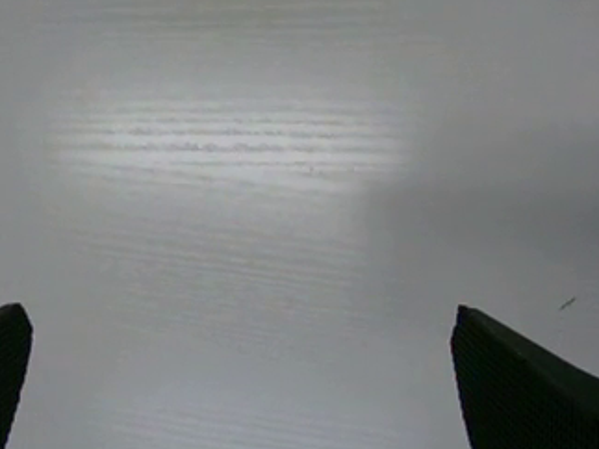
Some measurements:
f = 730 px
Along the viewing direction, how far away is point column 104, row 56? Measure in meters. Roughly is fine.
0.34 meters
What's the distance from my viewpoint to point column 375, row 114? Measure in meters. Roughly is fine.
0.31 meters
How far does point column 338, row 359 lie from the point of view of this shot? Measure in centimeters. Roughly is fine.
33 centimeters
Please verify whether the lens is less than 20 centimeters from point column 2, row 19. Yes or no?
No
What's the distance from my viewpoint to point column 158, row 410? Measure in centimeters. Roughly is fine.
36 centimeters
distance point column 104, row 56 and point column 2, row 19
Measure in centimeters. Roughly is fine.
6 centimeters
